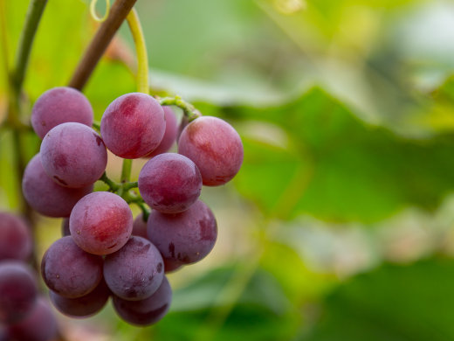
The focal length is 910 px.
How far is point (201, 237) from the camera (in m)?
0.29
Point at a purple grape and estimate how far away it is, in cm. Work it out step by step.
Position in the image: (183, 233)
Edge pixels: (149, 239), (216, 228)
Apparent size = √((216 - 149)² + (239 - 228)²) = 68 px
Actual size ≈ 2.2 cm
Distance = focal length × actual size / apparent size = 910 × 2.2 / 68 = 29.4 cm
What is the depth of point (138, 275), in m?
0.28
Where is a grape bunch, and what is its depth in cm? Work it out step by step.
Position in the image: (108, 215)
Edge pixels: (98, 311), (140, 93)
Apparent size = √((140 - 98)² + (311 - 93)²) = 222 px
Actual size ≈ 6.9 cm
Distance = focal length × actual size / apparent size = 910 × 6.9 / 222 = 28.3 cm
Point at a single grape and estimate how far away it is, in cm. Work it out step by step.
Position in the image: (49, 191)
Edge pixels: (23, 175), (72, 206)
Apparent size = √((72 - 23)² + (206 - 175)²) = 58 px
Actual size ≈ 1.9 cm
Distance = focal length × actual size / apparent size = 910 × 1.9 / 58 = 29.8 cm
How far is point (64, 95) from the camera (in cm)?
29.7
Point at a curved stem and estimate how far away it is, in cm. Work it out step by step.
Position in the image: (140, 52)
Edge pixels: (133, 9), (147, 93)
Apparent size = √((147 - 133)² + (93 - 9)²) = 85 px
Actual size ≈ 2.8 cm
Distance = focal length × actual size / apparent size = 910 × 2.8 / 85 = 30.0 cm
